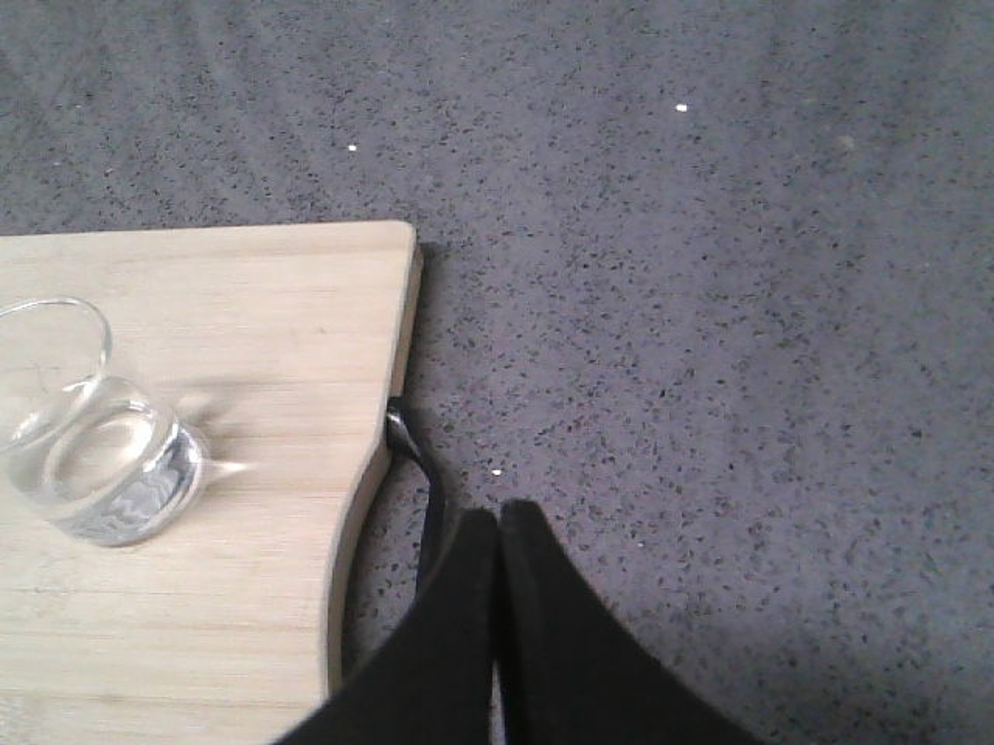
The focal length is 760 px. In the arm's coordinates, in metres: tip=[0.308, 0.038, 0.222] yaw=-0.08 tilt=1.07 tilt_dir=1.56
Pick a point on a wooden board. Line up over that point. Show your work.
Wooden board: at (235, 311)
Spot straight below the gripper: (563, 743)
Error right in the picture ≈ -0.106 m
Error up in the picture ≈ 0.142 m
Picture right, in the arm's axes = (cos(yaw), sin(yaw)) = (cos(-0.08), sin(-0.08)) = (0.997, -0.080)
Picture up, in the arm's axes = (-sin(yaw), cos(yaw)) = (0.080, 0.997)
Move = error right · picture right + error up · picture up = -0.106 · (0.997, -0.080) + 0.142 · (0.080, 0.997) = (-0.094, 0.150) m
Target = tip + move = (0.308, 0.038) + (-0.094, 0.150) = (0.214, 0.188) m
Distance to move = √((-0.094)² + 0.150²) = 0.177 m
Already lined up (within 0.02 m)? 0.177 ≥ 0.02, so no
